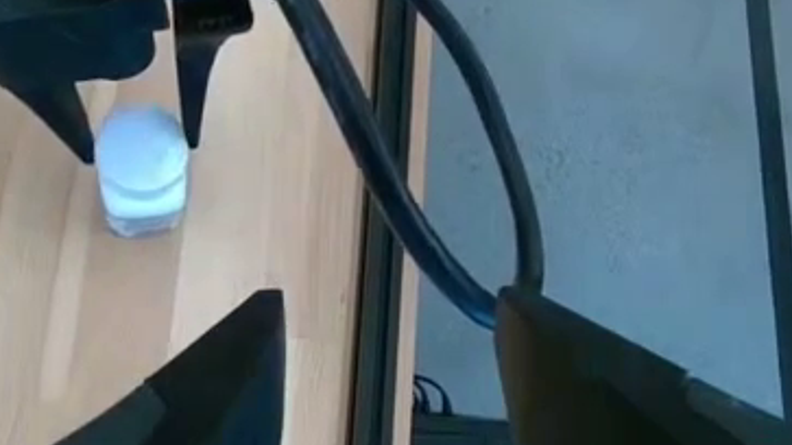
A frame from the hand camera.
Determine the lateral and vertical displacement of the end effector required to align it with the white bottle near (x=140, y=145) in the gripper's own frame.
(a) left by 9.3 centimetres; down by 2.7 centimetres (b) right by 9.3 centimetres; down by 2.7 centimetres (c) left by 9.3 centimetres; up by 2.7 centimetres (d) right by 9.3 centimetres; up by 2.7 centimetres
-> (a)
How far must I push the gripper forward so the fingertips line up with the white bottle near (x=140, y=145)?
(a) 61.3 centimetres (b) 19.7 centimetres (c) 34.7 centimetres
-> (b)
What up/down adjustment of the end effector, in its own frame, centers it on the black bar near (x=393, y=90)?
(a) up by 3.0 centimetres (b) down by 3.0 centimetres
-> (b)
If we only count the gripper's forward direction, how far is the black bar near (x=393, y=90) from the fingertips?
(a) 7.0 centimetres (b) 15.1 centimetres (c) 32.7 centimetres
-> (c)
